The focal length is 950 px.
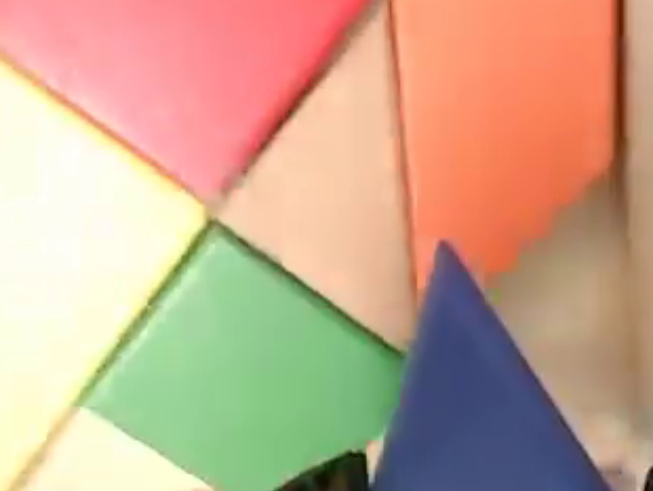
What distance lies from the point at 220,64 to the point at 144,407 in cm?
4.9

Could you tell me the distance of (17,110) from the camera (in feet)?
0.402

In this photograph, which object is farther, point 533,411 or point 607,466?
point 607,466

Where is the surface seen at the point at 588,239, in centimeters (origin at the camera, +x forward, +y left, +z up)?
(12.1, -3.4, 0.1)

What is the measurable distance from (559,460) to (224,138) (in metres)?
0.055

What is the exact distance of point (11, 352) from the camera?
13.7cm

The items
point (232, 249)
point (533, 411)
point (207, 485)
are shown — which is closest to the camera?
point (533, 411)

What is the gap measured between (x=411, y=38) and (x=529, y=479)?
2.04 inches

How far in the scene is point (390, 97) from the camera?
11.4 centimetres

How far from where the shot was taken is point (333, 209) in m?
0.120

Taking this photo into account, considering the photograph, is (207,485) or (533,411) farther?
(207,485)

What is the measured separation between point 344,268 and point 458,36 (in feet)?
0.106

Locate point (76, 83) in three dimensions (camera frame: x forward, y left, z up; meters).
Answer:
(0.119, 0.029, 0.019)

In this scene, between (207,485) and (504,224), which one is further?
(207,485)

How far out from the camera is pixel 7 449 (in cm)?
14.4

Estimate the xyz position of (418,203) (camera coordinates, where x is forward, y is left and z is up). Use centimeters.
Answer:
(11.8, -1.1, 0.5)

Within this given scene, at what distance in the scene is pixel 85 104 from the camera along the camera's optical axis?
4.73 inches

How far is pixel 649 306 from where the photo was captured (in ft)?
0.393

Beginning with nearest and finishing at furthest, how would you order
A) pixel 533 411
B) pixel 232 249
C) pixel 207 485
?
pixel 533 411 < pixel 232 249 < pixel 207 485

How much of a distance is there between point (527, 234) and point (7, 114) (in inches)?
2.55

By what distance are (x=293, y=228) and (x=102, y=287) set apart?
27mm

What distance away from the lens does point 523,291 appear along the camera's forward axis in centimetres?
12.5

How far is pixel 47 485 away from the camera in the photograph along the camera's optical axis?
0.153 metres
